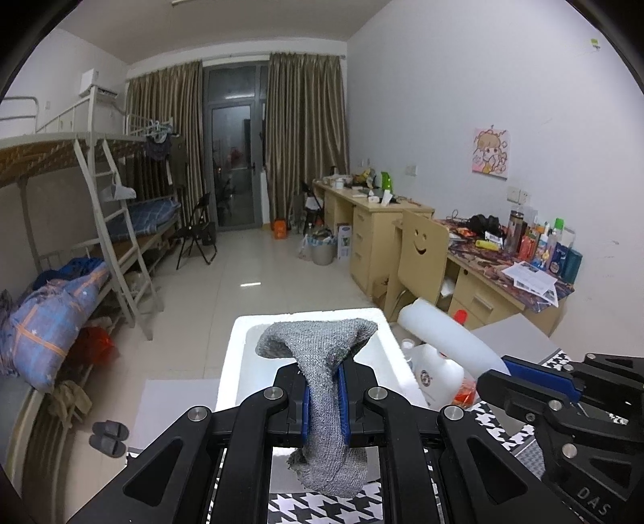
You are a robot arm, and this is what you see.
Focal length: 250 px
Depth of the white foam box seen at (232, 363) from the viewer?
22.1 centimeters
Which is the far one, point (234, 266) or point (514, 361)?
Point (234, 266)
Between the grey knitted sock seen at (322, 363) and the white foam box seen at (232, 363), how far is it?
16.7 centimeters
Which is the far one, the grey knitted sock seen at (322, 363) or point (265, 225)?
Point (265, 225)
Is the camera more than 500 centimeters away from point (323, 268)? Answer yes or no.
No
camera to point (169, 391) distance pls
34.0 centimeters
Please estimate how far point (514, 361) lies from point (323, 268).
240.1 centimeters
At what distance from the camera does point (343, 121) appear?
309.8 centimeters
